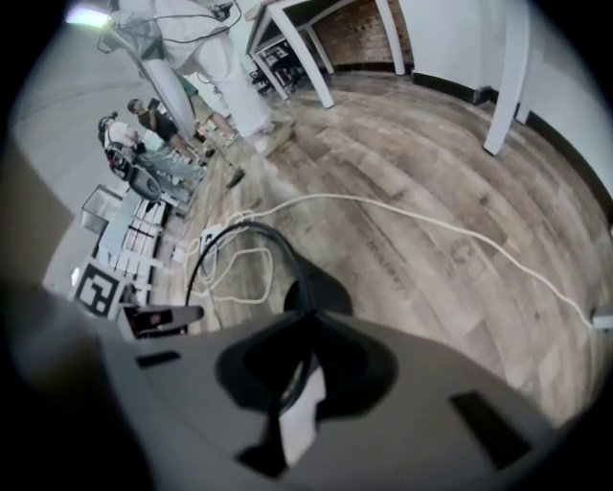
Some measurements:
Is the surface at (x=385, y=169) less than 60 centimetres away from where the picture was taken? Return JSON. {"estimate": true}
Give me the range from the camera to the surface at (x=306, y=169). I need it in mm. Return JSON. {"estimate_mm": 589}
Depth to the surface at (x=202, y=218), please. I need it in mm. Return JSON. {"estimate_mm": 974}
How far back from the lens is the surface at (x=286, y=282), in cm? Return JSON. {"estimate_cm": 43.3}
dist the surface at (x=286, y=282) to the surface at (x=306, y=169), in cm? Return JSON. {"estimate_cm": 47.4}
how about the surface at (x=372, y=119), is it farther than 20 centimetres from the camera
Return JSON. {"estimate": true}
